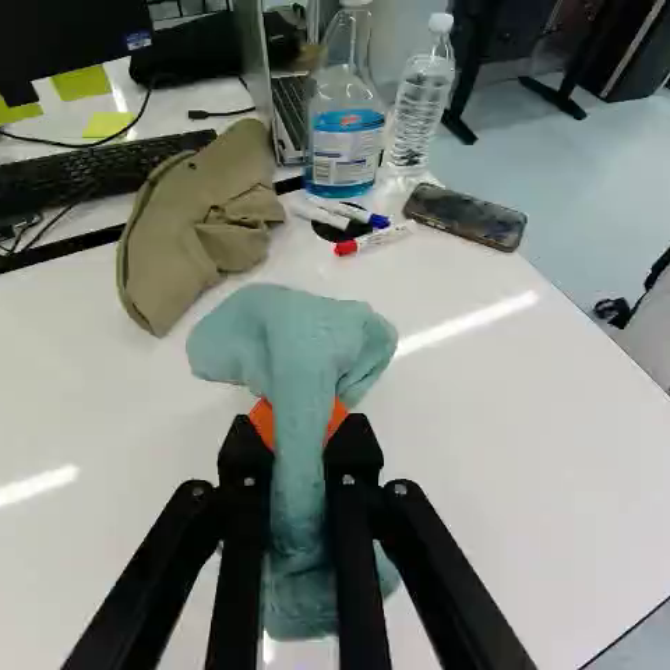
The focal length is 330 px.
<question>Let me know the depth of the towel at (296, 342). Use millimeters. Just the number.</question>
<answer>133</answer>
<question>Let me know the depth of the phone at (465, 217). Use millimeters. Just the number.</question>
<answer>469</answer>
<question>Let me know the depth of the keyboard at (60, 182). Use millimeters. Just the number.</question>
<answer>477</answer>
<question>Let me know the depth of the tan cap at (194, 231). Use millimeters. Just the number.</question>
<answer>413</answer>
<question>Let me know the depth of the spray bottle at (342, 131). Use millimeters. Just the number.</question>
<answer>427</answer>
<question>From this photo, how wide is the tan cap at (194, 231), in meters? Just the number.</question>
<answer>0.282</answer>
